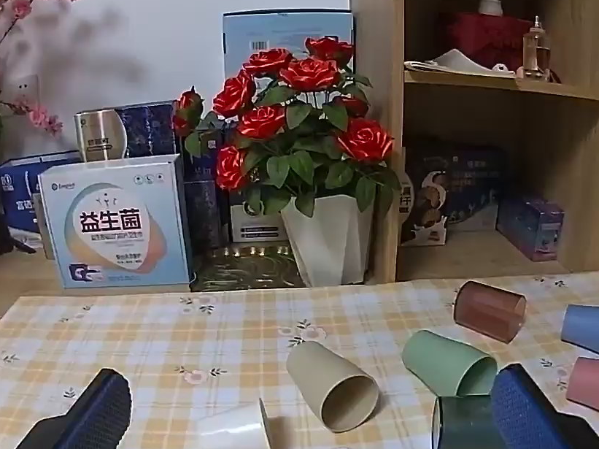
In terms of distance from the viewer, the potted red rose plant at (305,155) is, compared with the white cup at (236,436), farther.
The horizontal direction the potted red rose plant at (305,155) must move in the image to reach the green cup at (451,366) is right.
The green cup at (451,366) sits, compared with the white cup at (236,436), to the right in the photo.
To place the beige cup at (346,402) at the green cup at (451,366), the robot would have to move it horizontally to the right in the image.
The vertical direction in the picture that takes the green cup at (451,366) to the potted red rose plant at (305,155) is up.
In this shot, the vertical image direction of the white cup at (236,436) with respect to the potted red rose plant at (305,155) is down.
